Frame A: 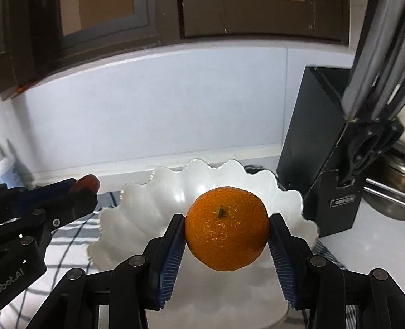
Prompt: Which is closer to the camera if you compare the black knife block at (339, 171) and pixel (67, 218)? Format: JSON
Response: {"estimate": "pixel (67, 218)"}

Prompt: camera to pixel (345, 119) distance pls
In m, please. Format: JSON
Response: {"estimate_m": 0.173}

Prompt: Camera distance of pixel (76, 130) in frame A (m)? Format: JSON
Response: {"estimate_m": 0.377}

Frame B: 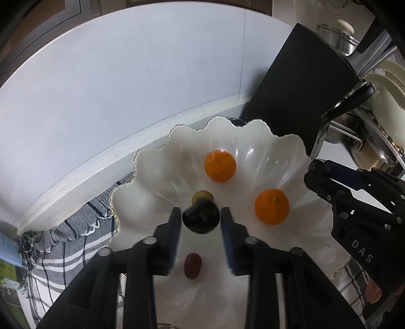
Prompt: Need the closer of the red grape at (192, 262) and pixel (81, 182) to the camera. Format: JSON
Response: {"estimate": "red grape at (192, 262)"}

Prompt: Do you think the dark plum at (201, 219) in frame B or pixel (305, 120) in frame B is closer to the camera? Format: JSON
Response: {"estimate": "dark plum at (201, 219) in frame B"}

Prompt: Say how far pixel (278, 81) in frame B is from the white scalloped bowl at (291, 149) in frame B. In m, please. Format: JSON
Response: {"estimate_m": 0.106}

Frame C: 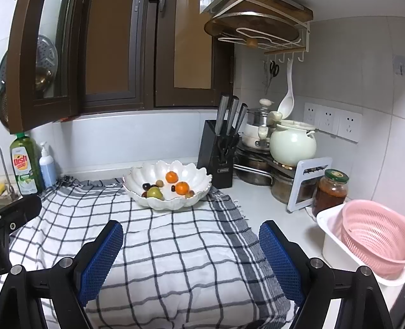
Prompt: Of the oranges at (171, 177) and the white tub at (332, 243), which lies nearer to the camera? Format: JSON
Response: {"estimate": "white tub"}

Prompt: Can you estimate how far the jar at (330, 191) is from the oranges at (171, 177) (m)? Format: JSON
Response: {"estimate_m": 0.530}

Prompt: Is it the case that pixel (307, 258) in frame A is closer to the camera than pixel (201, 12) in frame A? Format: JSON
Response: {"estimate": true}

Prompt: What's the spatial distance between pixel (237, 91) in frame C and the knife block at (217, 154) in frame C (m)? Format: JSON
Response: {"estimate_m": 0.357}

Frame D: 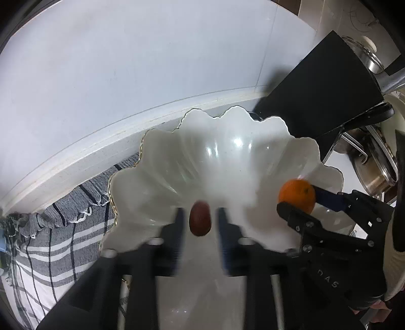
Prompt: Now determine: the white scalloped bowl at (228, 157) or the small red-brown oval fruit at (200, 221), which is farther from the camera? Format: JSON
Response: {"estimate": "white scalloped bowl"}

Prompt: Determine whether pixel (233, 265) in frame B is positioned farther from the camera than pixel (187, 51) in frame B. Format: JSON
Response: {"estimate": false}

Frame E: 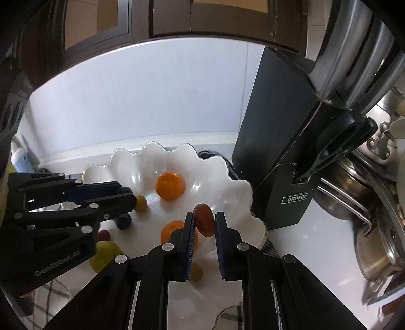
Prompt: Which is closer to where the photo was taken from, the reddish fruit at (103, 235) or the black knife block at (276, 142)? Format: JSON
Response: {"estimate": "black knife block"}

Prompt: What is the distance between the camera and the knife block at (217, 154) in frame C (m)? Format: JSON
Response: {"estimate_m": 0.658}

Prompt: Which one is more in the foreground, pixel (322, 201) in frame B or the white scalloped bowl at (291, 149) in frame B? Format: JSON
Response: {"estimate": "pixel (322, 201) in frame B"}

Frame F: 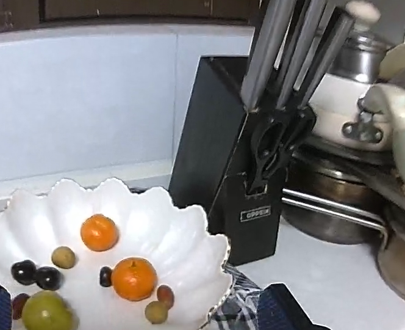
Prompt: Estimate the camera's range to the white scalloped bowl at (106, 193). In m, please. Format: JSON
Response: {"estimate_m": 0.464}

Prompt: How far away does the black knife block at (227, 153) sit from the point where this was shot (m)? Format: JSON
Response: {"estimate_m": 0.381}

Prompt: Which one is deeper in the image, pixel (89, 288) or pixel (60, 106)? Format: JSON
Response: {"estimate": "pixel (60, 106)"}

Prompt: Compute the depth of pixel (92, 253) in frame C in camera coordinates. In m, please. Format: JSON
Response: {"estimate_m": 0.077}

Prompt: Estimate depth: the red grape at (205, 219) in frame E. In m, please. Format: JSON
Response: {"estimate_m": 0.121}

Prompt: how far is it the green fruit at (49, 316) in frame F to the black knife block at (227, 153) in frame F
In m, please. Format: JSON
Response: {"estimate_m": 0.230}

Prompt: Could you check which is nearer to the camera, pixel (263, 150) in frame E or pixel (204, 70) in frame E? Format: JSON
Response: {"estimate": "pixel (263, 150) in frame E"}

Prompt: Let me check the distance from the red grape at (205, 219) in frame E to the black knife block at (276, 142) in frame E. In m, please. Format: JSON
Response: {"estimate_m": 0.097}

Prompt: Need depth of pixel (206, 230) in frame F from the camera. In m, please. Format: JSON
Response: {"estimate_m": 0.408}

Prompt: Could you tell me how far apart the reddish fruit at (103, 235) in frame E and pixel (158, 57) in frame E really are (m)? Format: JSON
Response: {"estimate_m": 0.291}

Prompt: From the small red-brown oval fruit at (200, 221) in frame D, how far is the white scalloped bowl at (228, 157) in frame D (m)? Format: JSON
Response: {"estimate_m": 0.119}

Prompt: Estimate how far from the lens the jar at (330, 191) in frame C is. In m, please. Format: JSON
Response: {"estimate_m": 0.476}

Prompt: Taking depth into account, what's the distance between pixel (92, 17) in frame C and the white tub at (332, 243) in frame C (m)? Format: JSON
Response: {"estimate_m": 1.158}

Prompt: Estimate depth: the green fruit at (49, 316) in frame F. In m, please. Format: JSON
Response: {"estimate_m": 0.284}

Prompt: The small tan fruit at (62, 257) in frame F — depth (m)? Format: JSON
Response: {"estimate_m": 0.388}

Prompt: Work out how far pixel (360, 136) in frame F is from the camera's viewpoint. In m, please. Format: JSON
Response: {"estimate_m": 0.455}

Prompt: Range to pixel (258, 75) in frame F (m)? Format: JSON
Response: {"estimate_m": 0.328}

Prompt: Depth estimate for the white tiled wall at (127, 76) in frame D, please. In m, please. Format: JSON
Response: {"estimate_m": 0.140}

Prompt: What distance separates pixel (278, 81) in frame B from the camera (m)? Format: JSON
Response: {"estimate_m": 0.182}

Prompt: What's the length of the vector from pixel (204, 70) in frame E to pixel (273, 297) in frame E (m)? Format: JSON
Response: {"estimate_m": 0.290}

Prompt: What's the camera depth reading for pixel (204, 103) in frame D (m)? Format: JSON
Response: {"estimate_m": 0.234}

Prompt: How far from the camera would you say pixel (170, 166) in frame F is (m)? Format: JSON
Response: {"estimate_m": 0.569}

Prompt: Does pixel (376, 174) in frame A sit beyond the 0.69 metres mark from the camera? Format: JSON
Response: {"estimate": false}

